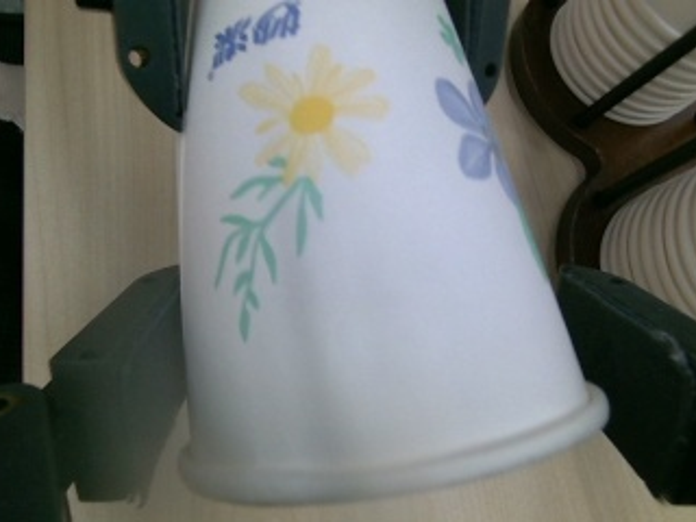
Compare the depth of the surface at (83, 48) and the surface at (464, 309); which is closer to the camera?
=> The surface at (464, 309)
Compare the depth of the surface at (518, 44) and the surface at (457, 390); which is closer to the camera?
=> The surface at (457, 390)
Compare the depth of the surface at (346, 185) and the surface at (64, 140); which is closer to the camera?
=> The surface at (346, 185)
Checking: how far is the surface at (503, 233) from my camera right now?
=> 7.1 centimeters
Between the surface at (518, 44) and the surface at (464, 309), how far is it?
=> 20.0 centimeters
